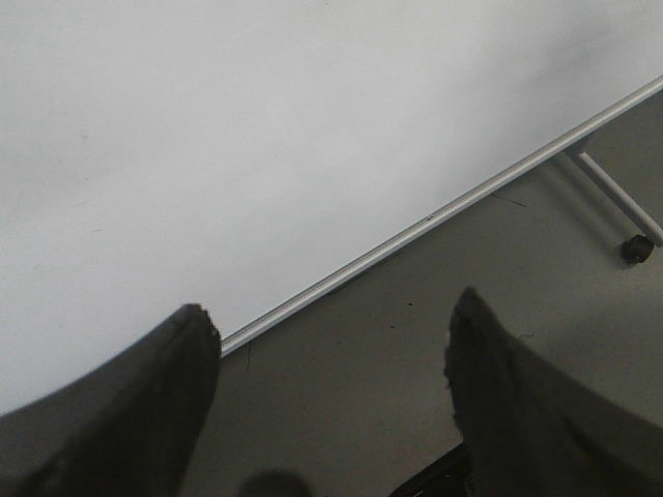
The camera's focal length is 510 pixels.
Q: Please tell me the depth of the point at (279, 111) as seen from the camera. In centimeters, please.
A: 38.1 cm
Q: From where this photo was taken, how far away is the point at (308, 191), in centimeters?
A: 42.7 cm
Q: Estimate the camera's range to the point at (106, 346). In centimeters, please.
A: 41.1 cm
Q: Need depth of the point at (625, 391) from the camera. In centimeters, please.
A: 107.1 cm
